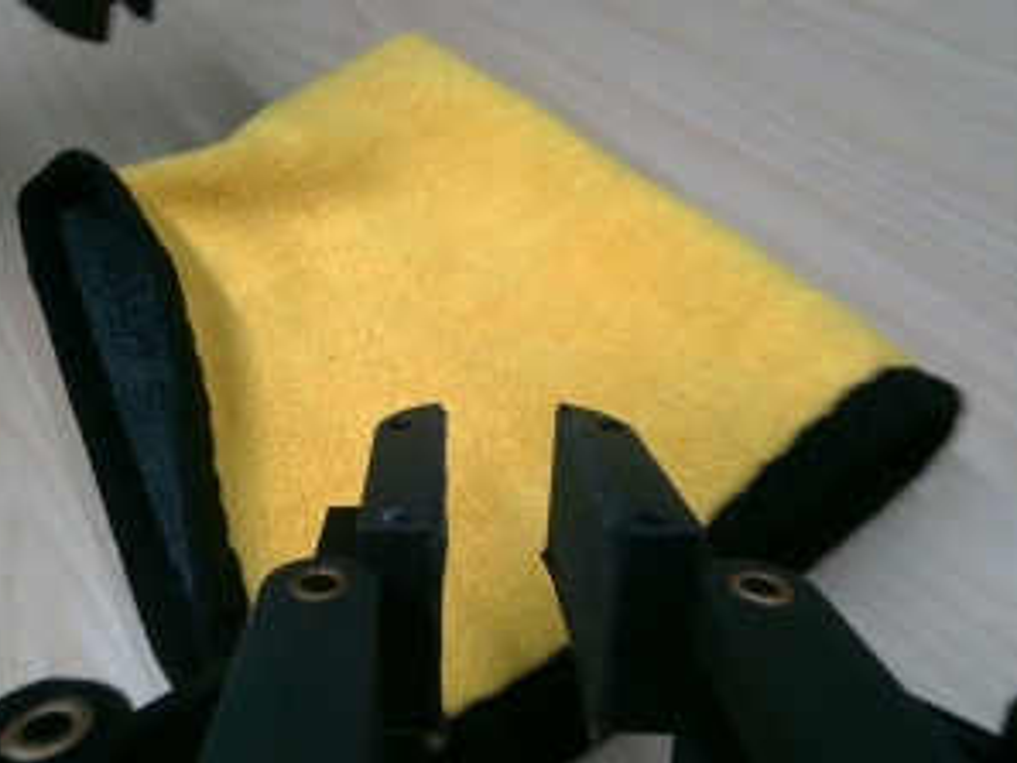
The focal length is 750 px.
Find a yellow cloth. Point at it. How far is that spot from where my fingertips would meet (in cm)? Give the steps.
Where the fingertips would meet: pixel (482, 453), depth: about 11.2 cm
Yellow cloth: pixel (433, 258), depth: about 20.4 cm
Forward = object depth - fingertip depth = 20.4 - 11.2 = 9.2 cm
Right of the fingertips: about -0.6 cm
Down from the fingertips: about -4.8 cm
Total distance = sqrt(forward^2 + right^2 + down^2) = sqrt(9.2^2 + (-0.6)^2 + (-4.8)^2) = 10.4 cm
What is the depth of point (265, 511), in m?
0.167
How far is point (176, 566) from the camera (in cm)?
15.6
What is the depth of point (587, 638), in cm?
8.0
